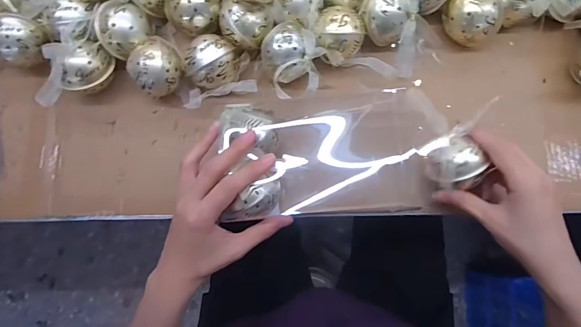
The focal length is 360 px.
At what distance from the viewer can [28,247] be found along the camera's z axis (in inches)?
46.52

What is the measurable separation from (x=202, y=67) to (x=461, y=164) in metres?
0.262

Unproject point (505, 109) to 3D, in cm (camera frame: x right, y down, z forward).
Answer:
(23.9, -6.0, 38.1)

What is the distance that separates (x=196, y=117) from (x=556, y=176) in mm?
395

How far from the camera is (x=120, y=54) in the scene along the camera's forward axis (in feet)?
1.252

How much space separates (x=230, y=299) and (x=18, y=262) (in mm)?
1048

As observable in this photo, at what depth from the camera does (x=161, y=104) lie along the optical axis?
1.311 feet

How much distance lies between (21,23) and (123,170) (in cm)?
18.1

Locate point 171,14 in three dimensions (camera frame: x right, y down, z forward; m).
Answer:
(-0.123, -0.155, 0.375)

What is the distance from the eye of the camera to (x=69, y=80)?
0.366 meters

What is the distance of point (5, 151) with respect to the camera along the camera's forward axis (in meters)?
0.398

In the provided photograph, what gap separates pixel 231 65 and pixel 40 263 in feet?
3.896

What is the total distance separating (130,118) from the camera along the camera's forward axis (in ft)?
1.314

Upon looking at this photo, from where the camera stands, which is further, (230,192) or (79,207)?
(79,207)

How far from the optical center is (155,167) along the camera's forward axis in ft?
1.288

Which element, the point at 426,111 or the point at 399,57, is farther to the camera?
the point at 399,57

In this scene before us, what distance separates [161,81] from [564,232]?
0.395 meters

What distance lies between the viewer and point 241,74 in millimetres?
385

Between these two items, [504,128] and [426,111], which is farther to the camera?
[504,128]

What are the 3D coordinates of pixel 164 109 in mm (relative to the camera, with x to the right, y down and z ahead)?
(-137, -59, 399)

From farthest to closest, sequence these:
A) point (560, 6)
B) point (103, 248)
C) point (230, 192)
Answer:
1. point (103, 248)
2. point (560, 6)
3. point (230, 192)

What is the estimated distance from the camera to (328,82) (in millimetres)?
387

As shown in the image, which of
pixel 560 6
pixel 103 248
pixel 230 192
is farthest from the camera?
pixel 103 248
